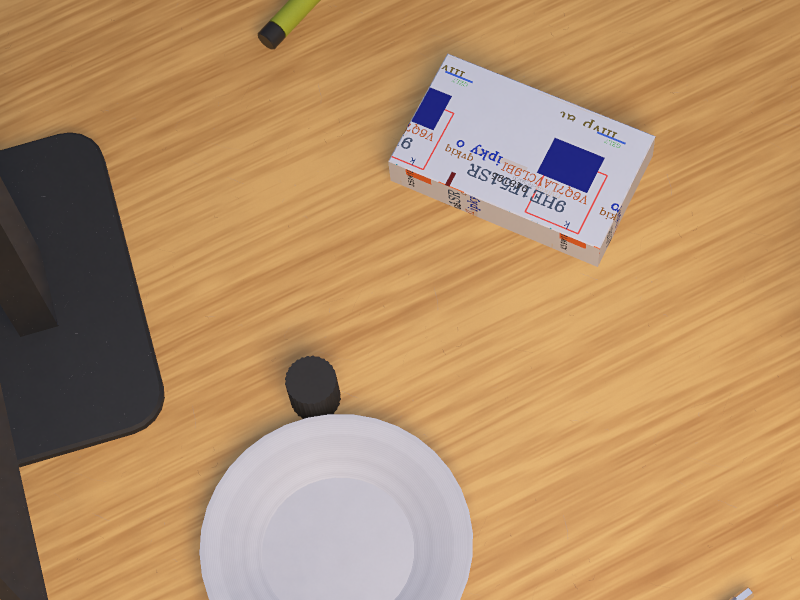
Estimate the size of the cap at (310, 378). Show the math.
Physical size: about 3.6 cm
Edges: (305, 357), (319, 415)
Apparent size = sqrt((319 - 305)^2 + (415 - 357)^2) = 60 px
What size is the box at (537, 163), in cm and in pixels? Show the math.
Physical size: about 15.1 cm
Edges: (415, 113), (629, 202)
Apparent size = sqrt((629 - 415)^2 + (202 - 113)^2) = 232 px
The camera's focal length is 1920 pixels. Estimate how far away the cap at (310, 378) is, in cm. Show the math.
Depth = focal length * physical size / apparent size = 1920 * 3.6 / 60 = 115.2 cm
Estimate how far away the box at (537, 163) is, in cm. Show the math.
Depth = focal length * physical size / apparent size = 1920 * 15.1 / 232 = 125.0 cm
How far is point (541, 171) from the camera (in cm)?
122.6
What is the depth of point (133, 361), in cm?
121.0
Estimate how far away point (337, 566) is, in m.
1.156
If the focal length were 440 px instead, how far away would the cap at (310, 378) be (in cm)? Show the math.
Depth = focal length * physical size / apparent size = 440 * 3.6 / 60 = 26.4 cm
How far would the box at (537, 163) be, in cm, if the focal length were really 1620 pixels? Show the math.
Depth = focal length * physical size / apparent size = 1620 * 15.1 / 232 = 105.4 cm
